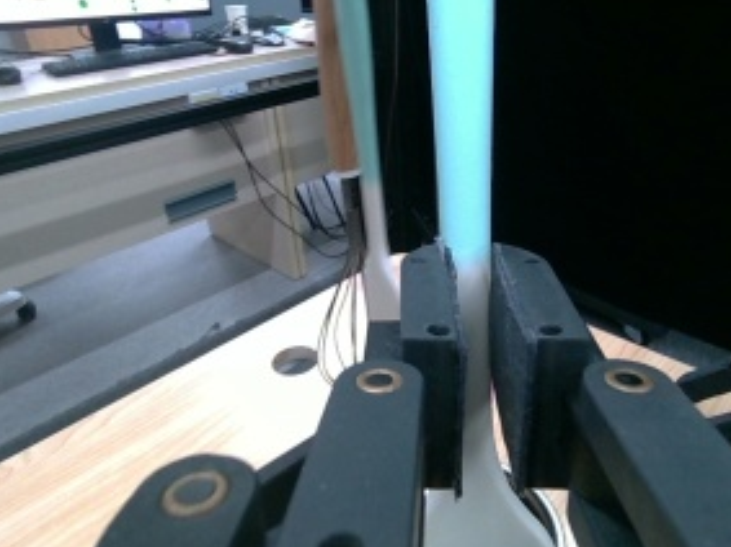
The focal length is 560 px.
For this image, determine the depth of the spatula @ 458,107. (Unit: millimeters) 88 millimeters
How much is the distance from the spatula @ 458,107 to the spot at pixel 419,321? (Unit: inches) 1.4 inches
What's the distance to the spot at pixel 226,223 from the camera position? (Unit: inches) 82.8 inches
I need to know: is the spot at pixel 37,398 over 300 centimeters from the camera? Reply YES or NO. NO
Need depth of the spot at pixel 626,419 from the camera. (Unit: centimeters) 6.1 centimeters
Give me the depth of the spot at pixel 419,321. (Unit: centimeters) 8.0 centimeters
